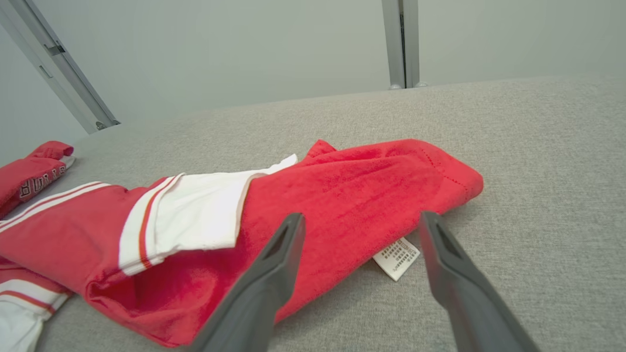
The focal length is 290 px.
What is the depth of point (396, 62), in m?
0.714
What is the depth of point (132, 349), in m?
0.178
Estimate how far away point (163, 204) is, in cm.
20.7
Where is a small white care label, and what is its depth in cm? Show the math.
Pixel: (397, 258)
Edges: (383, 270), (411, 243)
Apparent span = sqrt((411 - 383)**2 + (270 - 243)**2) = 39 px
True span ~ 2.6 cm
Distance = focal length * true span / apparent span = 290 * 2.6 / 39 = 19.3 cm
